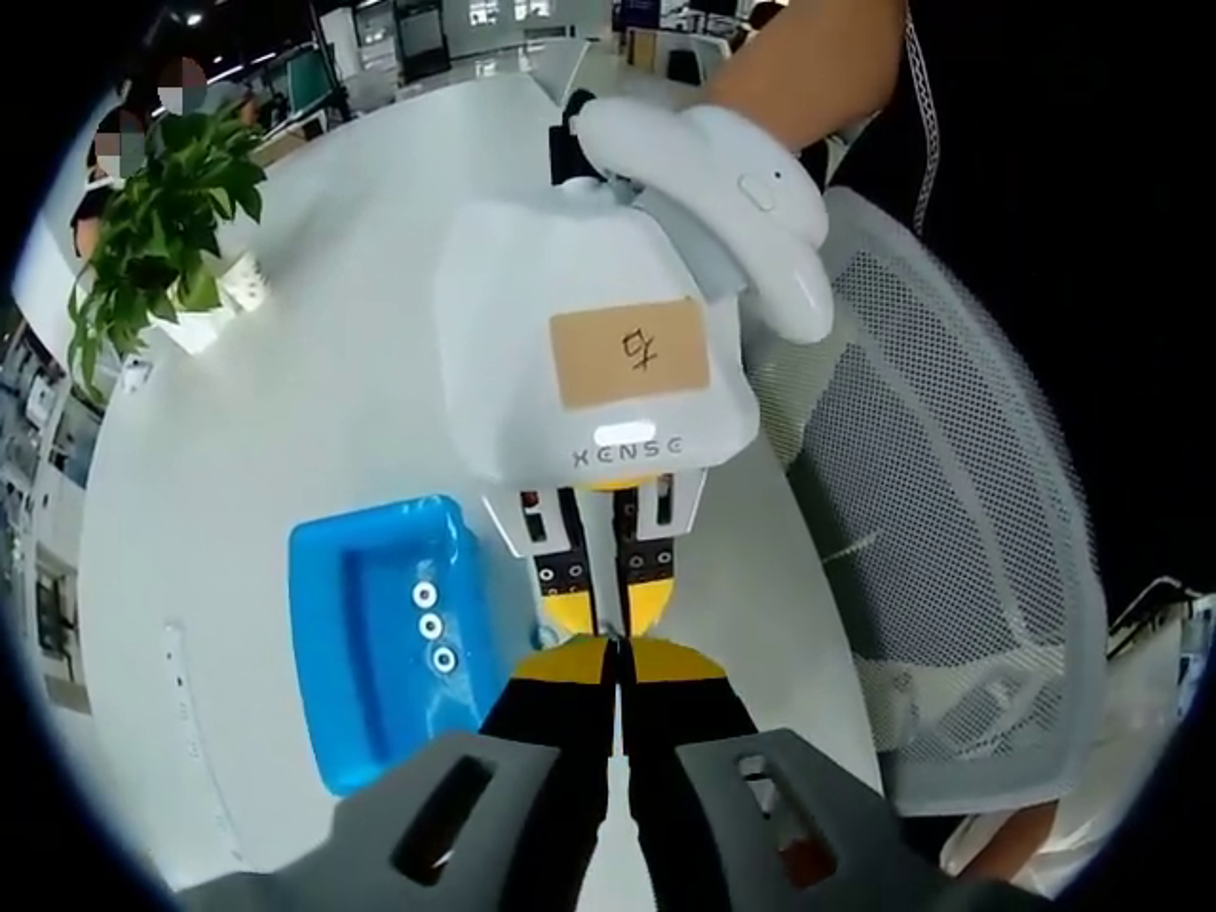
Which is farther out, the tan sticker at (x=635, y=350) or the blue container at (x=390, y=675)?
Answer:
the blue container
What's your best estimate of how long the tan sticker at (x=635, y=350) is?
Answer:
about 26 millimeters
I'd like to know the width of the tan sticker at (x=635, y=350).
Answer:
about 15 millimeters
